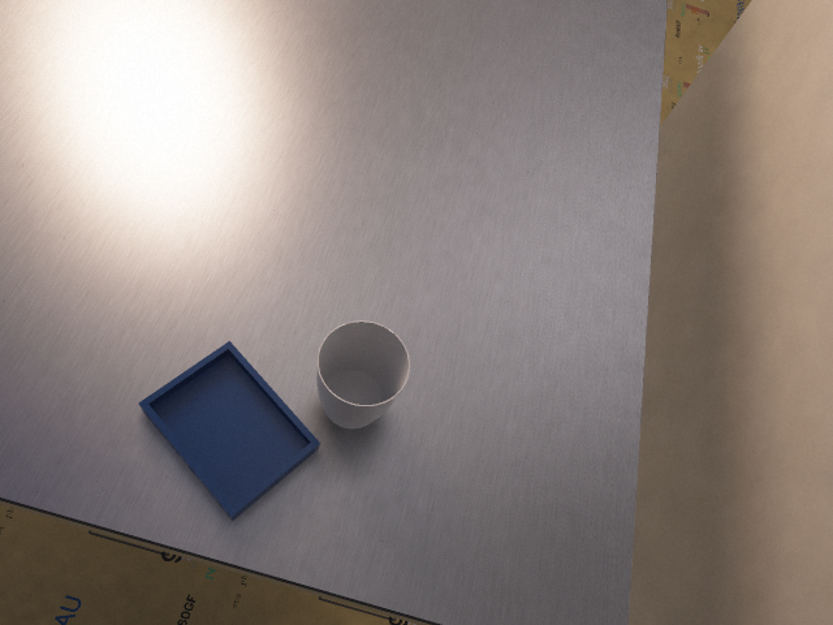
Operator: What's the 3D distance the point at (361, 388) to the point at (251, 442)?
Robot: ~10.5 centimeters
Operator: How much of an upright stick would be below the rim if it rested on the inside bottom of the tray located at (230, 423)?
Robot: ~1.2 centimeters
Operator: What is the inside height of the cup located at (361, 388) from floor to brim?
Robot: ~8.0 centimeters
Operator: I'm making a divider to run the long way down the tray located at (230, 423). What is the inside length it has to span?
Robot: ~11.1 centimeters
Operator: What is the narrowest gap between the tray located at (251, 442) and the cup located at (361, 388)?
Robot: ~2.1 centimeters
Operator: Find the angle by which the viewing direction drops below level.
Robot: ~59 degrees
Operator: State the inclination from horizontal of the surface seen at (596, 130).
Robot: ~0 degrees
